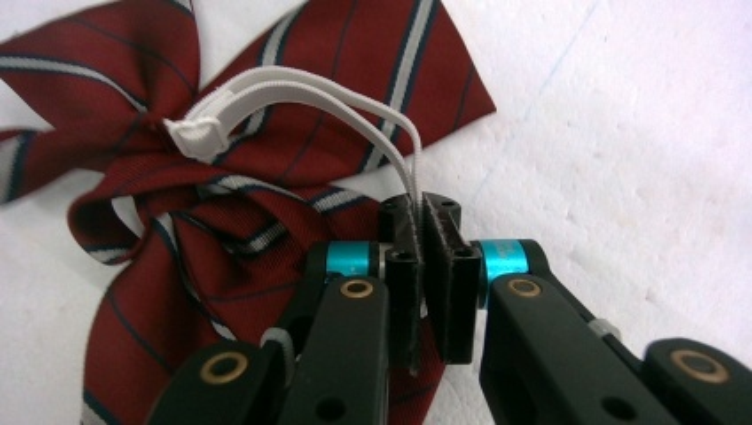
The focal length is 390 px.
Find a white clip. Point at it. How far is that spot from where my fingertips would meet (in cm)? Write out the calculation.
Where the fingertips would meet: at (406, 234), depth: about 11.2 cm
White clip: at (197, 135), depth: about 9.4 cm
Forward = object depth - fingertip depth = 9.4 - 11.2 = -1.8 cm
Right of the fingertips: about -5.2 cm
Down from the fingertips: about -2.5 cm
Distance = sqrt(forward^2 + right^2 + down^2) = sqrt((-1.8)^2 + (-5.2)^2 + (-2.5)^2) = 6.0 cm
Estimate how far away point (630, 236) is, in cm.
11.4
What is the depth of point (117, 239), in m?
0.101
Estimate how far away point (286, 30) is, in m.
0.109
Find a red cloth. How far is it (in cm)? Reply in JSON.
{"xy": [100, 68], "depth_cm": 10.8}
